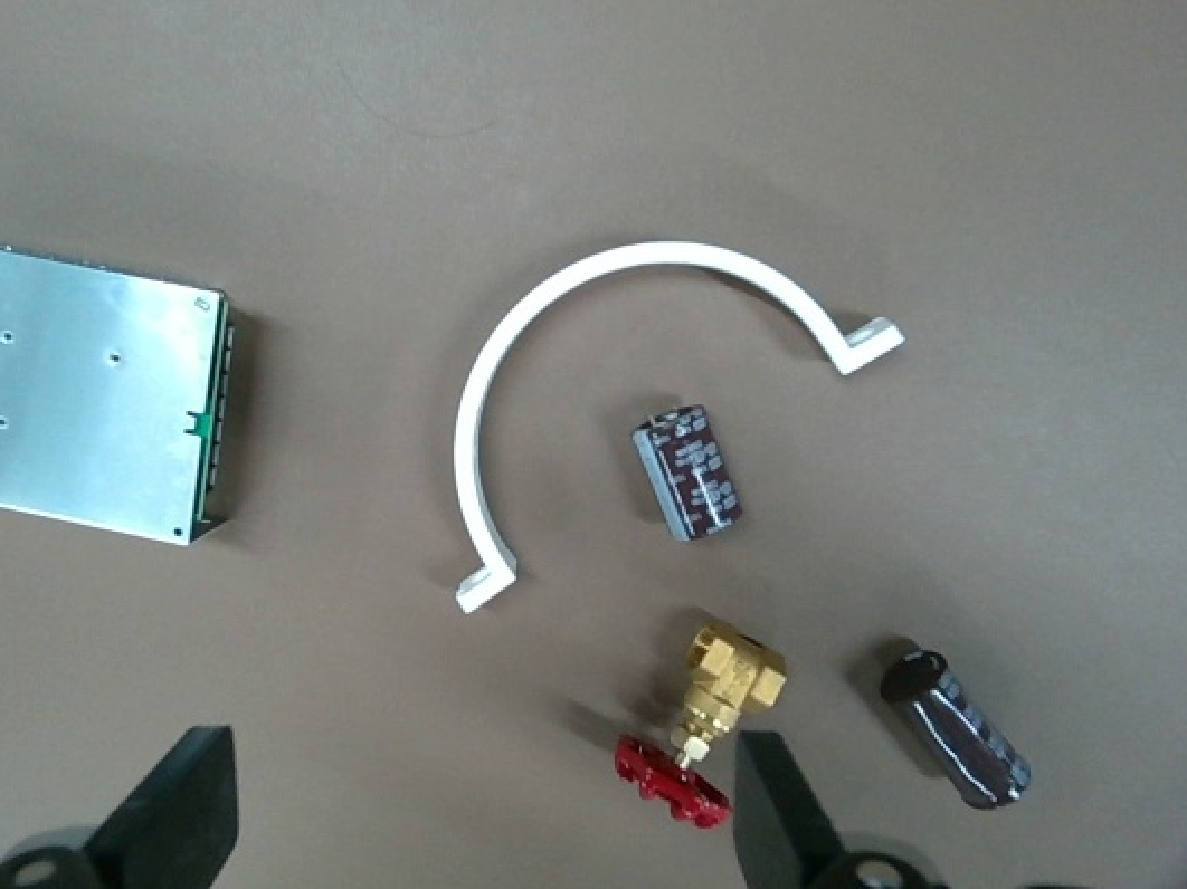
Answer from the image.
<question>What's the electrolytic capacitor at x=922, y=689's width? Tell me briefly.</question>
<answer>Close to 2.5 cm.</answer>
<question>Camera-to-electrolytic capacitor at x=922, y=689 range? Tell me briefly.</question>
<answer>Roughly 34.0 cm.</answer>
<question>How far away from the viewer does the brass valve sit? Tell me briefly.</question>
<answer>Depth: 34.5 cm.</answer>
